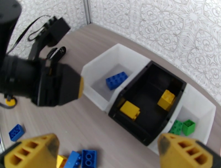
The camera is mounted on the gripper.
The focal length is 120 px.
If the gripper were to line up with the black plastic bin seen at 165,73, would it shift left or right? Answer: right
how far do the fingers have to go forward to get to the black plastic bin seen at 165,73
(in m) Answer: approximately 0.20 meters
